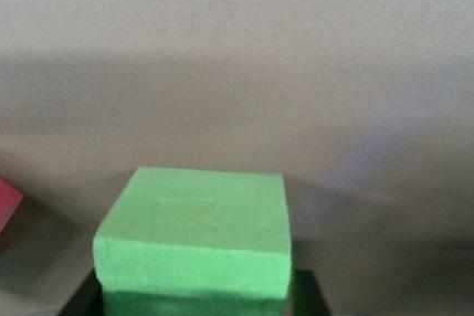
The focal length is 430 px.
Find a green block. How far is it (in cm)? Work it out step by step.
Position in the image: (193, 280)
Opposite edges: (99, 283), (290, 283)
Apparent size = 290 - 99 = 191 px
Physical size: about 5.9 cm
Depth = focal length * physical size / apparent size = 430 * 5.9 / 191 = 13.3 cm
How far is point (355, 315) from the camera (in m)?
0.195
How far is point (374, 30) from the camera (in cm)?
15.5
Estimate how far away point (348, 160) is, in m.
0.171
